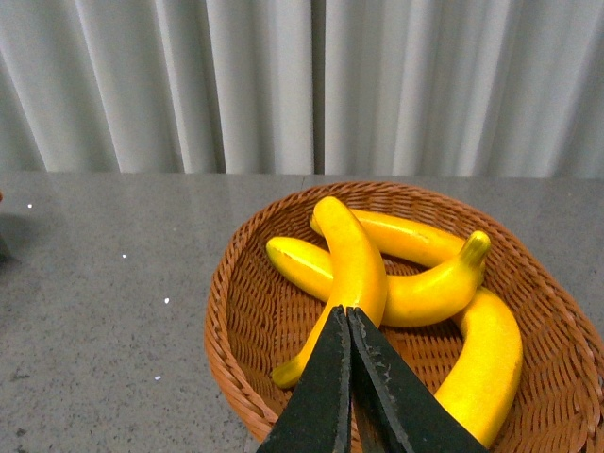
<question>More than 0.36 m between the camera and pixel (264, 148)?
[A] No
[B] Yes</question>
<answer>[B] Yes</answer>
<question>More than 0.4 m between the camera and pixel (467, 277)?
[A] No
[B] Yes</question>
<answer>[A] No</answer>
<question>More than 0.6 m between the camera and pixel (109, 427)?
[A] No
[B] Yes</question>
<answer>[A] No</answer>
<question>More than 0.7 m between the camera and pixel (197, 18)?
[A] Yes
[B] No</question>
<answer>[B] No</answer>
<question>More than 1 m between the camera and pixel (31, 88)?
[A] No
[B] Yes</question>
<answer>[A] No</answer>
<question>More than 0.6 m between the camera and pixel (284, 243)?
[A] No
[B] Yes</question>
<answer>[A] No</answer>
